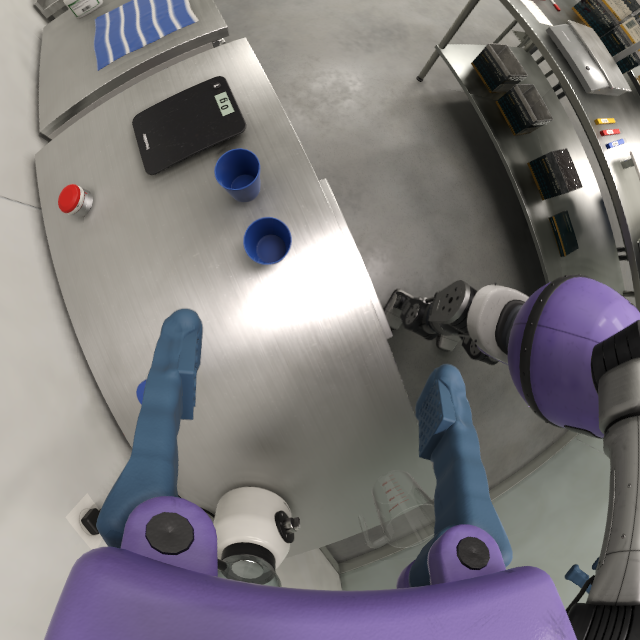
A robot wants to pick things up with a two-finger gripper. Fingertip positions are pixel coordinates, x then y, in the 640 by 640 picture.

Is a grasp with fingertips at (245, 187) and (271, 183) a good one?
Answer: No

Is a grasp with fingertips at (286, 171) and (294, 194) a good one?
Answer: No

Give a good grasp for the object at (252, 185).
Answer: [[222, 204], [268, 176]]

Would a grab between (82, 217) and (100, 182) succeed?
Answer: No

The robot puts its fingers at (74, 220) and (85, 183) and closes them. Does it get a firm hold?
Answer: Yes

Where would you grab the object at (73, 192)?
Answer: [[68, 219], [83, 183]]

